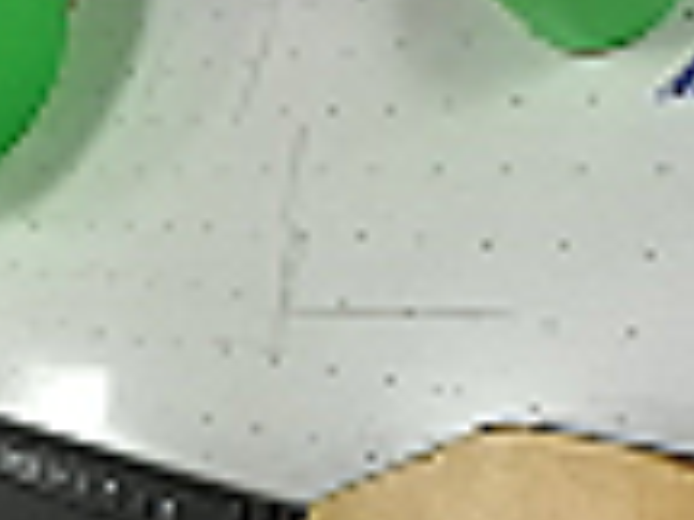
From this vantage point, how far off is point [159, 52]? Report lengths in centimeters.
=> 42.9 centimeters.
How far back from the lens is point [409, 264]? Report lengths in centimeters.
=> 31.1 centimeters.
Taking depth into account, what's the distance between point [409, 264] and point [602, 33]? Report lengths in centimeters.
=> 9.8 centimeters.
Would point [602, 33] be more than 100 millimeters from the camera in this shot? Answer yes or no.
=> Yes.
